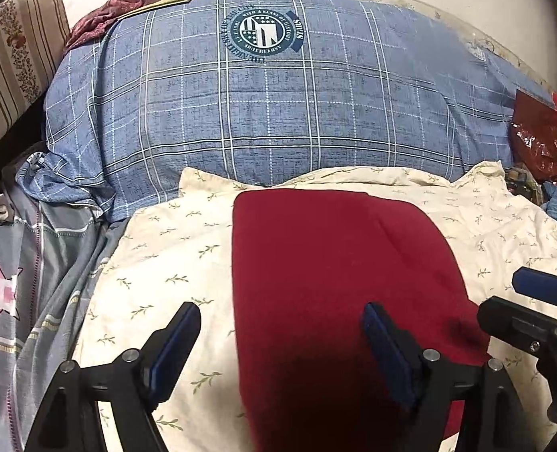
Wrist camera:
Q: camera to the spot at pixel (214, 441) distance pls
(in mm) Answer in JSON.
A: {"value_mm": 110}
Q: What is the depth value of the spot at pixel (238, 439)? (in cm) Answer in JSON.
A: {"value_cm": 11.2}
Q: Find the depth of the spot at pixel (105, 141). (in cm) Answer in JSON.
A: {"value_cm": 37.3}
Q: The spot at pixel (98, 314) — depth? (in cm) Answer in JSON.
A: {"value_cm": 19.9}
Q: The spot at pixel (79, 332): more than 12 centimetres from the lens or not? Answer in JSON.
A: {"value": true}
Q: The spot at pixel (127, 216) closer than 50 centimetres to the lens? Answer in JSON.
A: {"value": true}
